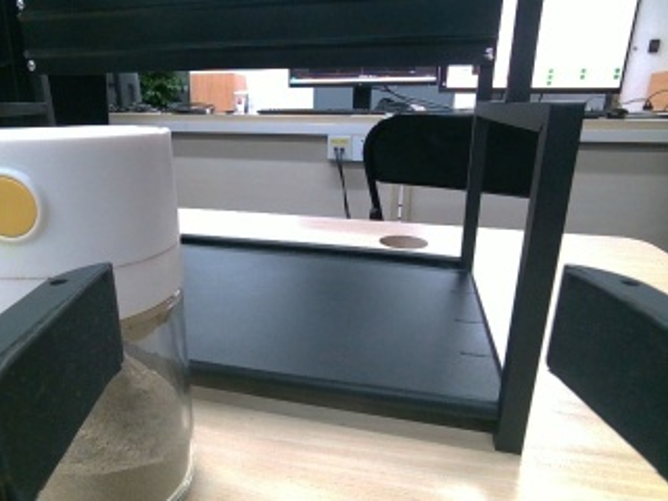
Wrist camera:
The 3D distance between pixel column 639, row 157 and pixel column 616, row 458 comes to 1.6 metres.
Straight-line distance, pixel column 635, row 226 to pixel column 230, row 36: 1.6 metres.
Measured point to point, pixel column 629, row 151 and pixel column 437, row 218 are 0.6 metres apart.
